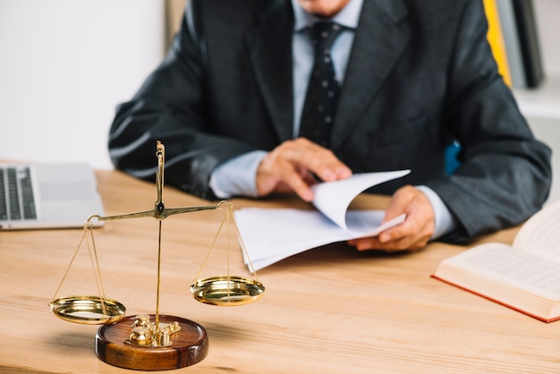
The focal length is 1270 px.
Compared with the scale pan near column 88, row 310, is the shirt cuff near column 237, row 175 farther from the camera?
Yes
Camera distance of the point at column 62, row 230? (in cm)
189.7
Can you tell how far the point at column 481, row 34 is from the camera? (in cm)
233.1
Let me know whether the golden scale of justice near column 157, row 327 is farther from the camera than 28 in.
Yes
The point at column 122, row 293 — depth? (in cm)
164.6
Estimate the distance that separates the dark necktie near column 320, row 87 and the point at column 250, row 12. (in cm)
22.7
